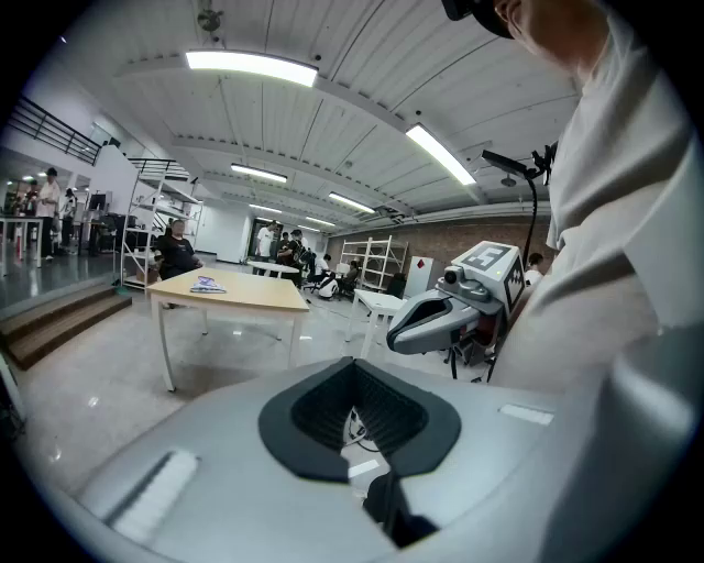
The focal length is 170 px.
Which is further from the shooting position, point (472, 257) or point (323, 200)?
point (323, 200)

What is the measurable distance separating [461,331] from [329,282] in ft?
14.501

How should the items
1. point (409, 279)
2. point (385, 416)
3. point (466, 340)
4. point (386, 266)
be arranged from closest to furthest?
point (385, 416) < point (466, 340) < point (409, 279) < point (386, 266)

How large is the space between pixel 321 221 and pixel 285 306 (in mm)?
5685

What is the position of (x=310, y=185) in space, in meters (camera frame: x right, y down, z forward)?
(-1.106, -2.610, 4.128)

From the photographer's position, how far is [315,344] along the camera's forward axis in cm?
209.1

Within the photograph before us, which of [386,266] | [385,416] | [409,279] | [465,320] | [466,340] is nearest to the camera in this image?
[385,416]

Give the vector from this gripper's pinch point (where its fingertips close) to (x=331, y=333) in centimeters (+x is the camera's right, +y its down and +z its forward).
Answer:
(-31.4, 79.8, 242.1)

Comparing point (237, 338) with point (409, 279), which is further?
point (409, 279)

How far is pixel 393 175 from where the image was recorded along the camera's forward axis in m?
2.876

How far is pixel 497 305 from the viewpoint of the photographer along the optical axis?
0.139 meters

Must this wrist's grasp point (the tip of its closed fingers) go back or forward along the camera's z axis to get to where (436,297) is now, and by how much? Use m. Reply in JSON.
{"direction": "forward", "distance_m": 0.086}

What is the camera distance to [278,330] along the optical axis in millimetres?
2194

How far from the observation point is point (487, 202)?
2589mm

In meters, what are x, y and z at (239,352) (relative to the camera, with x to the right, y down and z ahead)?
(-1.181, 0.769, 1.476)

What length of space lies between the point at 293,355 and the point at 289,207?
6229 millimetres

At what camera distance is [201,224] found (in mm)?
5405

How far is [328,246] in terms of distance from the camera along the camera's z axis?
6861mm

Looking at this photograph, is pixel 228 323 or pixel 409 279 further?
pixel 409 279

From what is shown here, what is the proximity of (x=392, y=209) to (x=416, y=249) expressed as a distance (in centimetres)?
142.4

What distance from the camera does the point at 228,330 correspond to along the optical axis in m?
1.780

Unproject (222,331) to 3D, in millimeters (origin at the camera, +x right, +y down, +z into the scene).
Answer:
(-1601, 646, 1718)

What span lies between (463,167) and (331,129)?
189.7 centimetres

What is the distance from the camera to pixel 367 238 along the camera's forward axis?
613.3 cm

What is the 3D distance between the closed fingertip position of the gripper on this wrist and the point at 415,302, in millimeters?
121

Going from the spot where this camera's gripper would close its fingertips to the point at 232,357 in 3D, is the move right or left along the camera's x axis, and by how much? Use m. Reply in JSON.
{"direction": "left", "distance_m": 1.187}

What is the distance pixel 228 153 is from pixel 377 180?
3.099 m
